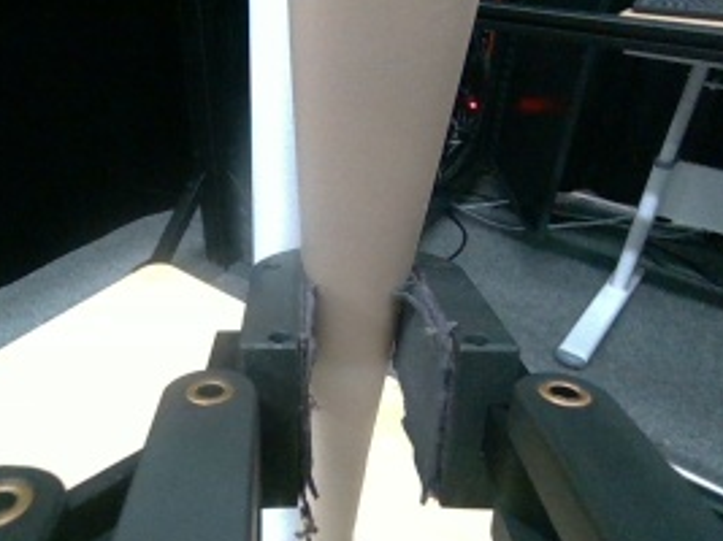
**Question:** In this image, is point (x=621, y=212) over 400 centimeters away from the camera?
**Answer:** No.

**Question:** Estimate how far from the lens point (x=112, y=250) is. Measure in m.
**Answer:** 1.680 meters.

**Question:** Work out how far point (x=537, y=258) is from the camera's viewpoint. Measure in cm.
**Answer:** 181.5 centimeters.

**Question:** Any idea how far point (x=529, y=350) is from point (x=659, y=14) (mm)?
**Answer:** 754 millimeters.

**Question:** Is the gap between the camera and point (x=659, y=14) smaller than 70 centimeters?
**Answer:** No.

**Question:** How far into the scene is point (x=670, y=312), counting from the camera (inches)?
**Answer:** 63.3 inches.

